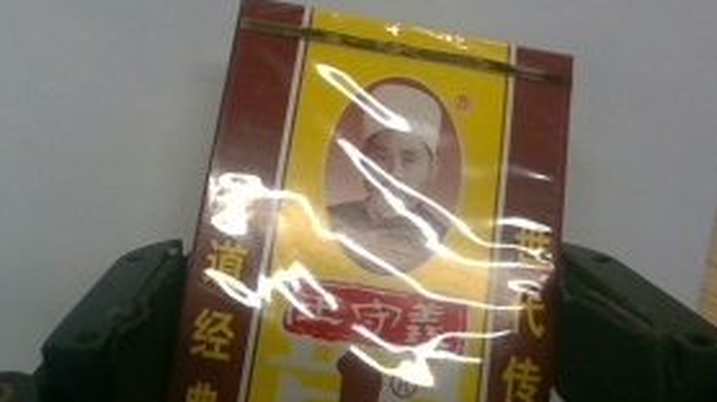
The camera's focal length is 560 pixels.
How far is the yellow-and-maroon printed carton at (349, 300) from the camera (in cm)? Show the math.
True size ≈ 5.0 cm
Edge pixels: (188, 274), (552, 333)
Size in the image = √((552 - 188)² + (333 - 274)²) = 369 px
Depth = focal length × true size / size in the image = 560 × 5.0 / 369 = 7.6 cm
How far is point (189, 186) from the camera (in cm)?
11.3
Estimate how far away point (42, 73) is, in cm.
11.4
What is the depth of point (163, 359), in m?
0.075
